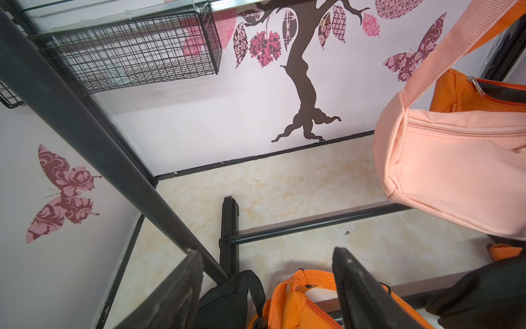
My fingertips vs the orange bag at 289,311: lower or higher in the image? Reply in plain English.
The fingertips are higher in the image.
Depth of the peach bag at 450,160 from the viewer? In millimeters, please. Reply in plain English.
Depth: 231 mm.
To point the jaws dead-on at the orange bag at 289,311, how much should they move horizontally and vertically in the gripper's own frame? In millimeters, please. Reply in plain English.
Aligning the claw with the orange bag at 289,311 in gripper coordinates takes 40 mm to the right and 253 mm down.
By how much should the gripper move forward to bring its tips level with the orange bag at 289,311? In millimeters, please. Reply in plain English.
Estimated 97 mm.
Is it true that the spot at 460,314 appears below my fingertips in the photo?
Yes.
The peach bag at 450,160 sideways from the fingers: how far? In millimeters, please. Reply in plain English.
234 mm to the right to line up with the peach bag at 450,160.
